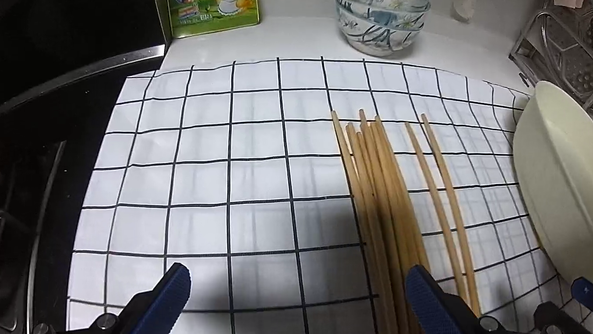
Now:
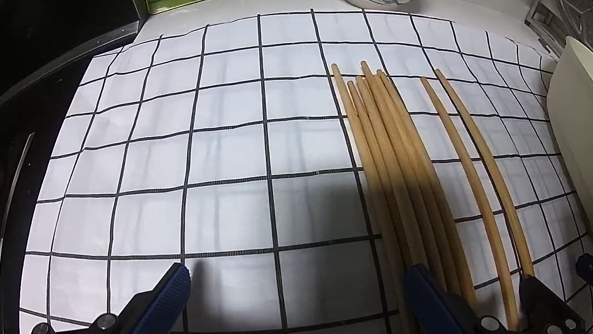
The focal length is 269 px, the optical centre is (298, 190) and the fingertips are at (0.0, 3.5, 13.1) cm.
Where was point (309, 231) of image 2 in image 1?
[319, 240]
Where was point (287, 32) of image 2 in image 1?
[302, 78]
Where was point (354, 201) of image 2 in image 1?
[350, 220]
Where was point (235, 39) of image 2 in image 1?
[260, 80]
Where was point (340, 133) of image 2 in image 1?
[341, 168]
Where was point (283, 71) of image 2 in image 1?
[299, 114]
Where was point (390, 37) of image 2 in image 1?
[383, 85]
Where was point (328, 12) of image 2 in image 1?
[335, 60]
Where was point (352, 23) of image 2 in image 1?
[354, 72]
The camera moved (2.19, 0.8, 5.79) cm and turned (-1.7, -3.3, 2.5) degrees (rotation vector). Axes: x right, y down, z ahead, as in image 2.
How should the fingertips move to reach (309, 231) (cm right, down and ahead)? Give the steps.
Match in image 1: (319, 240)
Lens distortion: small
Without the rotation = (319, 240) rotated by (1.7, 3.3, -2.5) degrees = (337, 231)
Disparity in x = 337 - 309 = 28 px
Pixels from centre = 337 - 298 = 39 px
Depth = (focal length * move right - pixels from centre * move ahead) / disparity = (269 * 2.19 - 39 * 5.79) / 28 = (589.11 - 225.81) / 28 = 363.3 / 28 = 13.0 cm
Right of the camera = (x - centre x) * depth / focal length = (309 - 298) * 13.0 / 269 = 0.5 cm
Down from the camera = (y - centre y) * depth / focal length = (231 - 190) * 13.0 / 269 = 2.0 cm
From the fingertips = (right, down, depth) - fingertips = (0.5, 2.0, 13.0) - (0.0, 3.5, 13.1) = (0.5, -1.5, -0.1) cm
Between the fingers? maybe
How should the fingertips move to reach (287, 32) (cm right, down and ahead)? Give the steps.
Match in image 1: (302, 78)
Lens distortion: too large to triangulate
Depth by eye: about 19.1 cm
Right of the camera: about -0.8 cm
Down from the camera: about -12.9 cm
From the fingertips = (right, down, depth) - fingertips = (-0.8, -12.9, 19.1) - (0.0, 3.5, 13.1) = (-0.8, -16.4, 6.0) cm
Between the fingers? no
